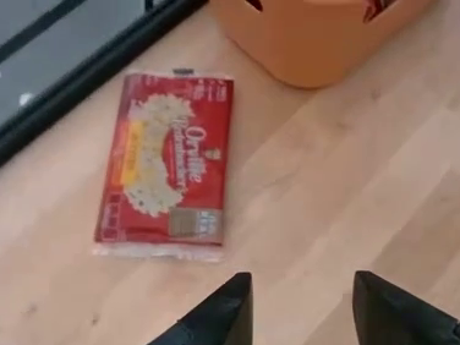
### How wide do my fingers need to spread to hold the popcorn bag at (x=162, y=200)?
Around 10.2 cm, I'd say.

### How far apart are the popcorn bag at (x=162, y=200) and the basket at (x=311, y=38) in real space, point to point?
I'd say 17.4 cm.

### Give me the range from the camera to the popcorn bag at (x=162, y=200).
Estimated at 32.7 cm.

